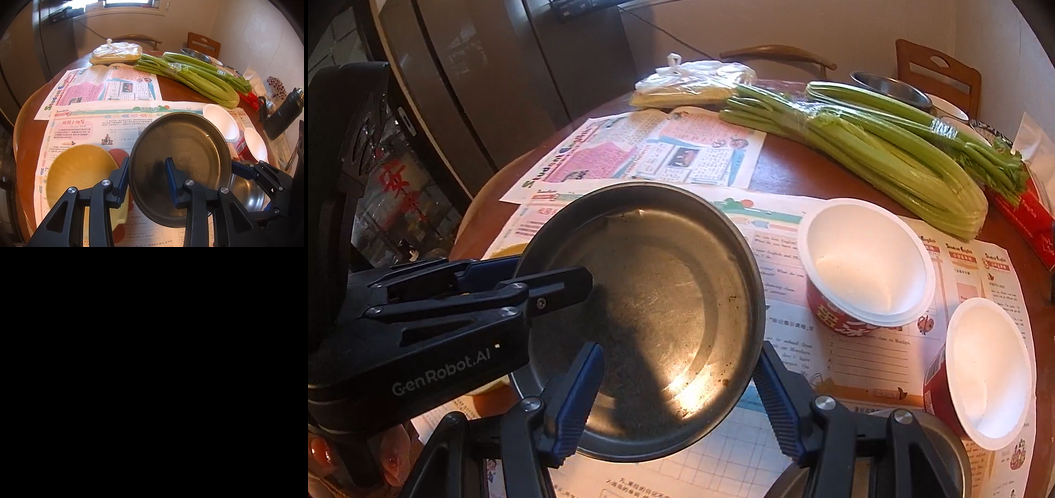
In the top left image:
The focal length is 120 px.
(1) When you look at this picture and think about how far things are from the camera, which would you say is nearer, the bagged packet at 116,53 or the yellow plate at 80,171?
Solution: the yellow plate
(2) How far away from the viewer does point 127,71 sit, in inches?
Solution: 14.8 in
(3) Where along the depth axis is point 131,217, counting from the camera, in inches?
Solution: 6.0 in
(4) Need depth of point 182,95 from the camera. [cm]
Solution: 34.0 cm
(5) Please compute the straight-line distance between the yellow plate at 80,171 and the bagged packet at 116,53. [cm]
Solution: 42.1 cm
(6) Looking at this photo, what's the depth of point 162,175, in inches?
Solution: 5.0 in
